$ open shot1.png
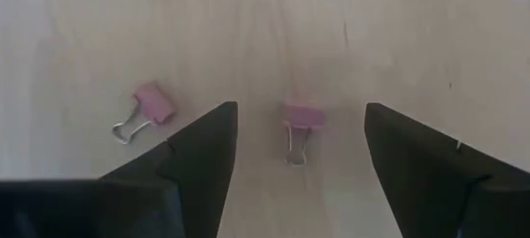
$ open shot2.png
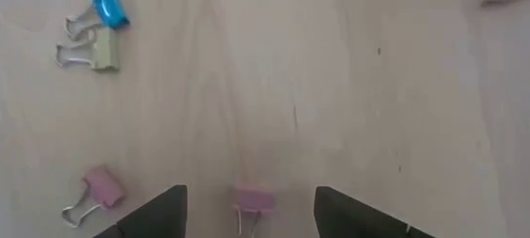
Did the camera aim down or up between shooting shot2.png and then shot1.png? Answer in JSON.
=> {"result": "down"}
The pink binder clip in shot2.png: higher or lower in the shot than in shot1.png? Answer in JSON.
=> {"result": "lower"}
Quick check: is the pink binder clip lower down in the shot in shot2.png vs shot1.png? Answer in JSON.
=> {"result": "yes"}
